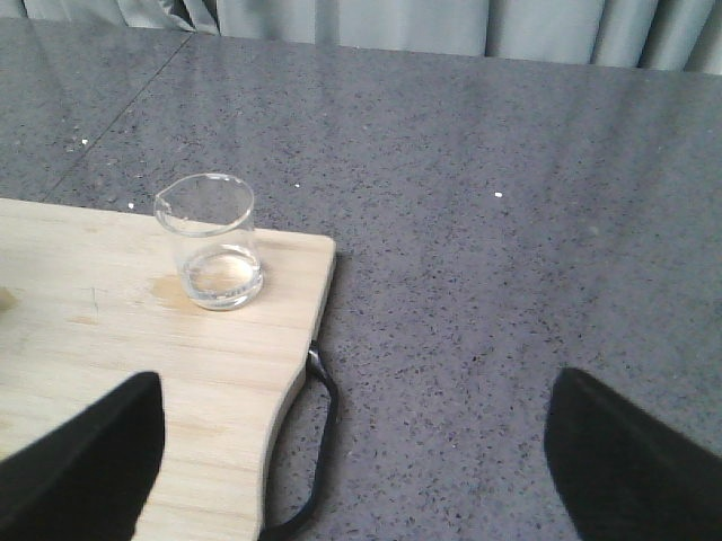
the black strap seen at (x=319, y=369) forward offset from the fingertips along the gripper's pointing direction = 0.150m.
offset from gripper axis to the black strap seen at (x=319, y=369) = Left 0.022m / down 0.083m.
